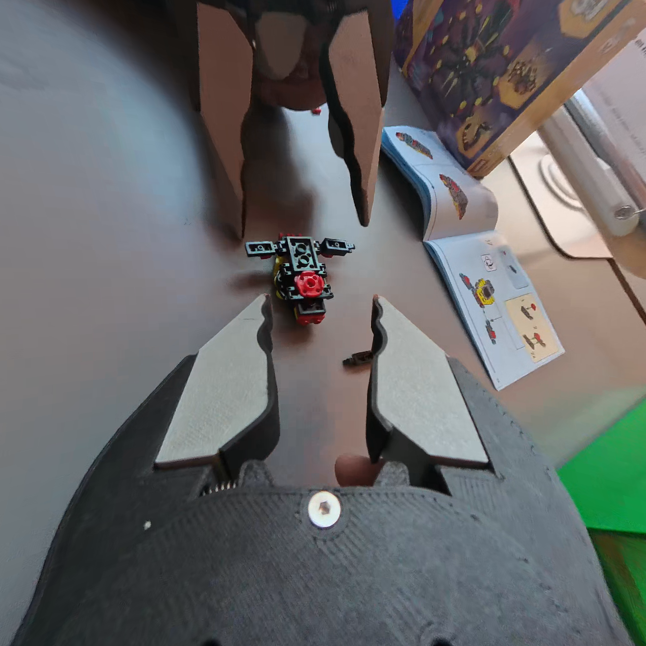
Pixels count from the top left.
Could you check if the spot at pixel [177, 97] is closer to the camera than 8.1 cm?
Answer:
Nope.
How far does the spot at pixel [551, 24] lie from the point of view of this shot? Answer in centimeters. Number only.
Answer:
20.2
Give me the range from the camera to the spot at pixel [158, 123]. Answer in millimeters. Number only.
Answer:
183
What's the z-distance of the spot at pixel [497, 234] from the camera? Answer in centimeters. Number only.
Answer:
26.9
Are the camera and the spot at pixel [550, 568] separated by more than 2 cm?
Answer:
Yep.
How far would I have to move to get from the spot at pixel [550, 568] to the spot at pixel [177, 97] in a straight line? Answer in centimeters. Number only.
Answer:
29.2
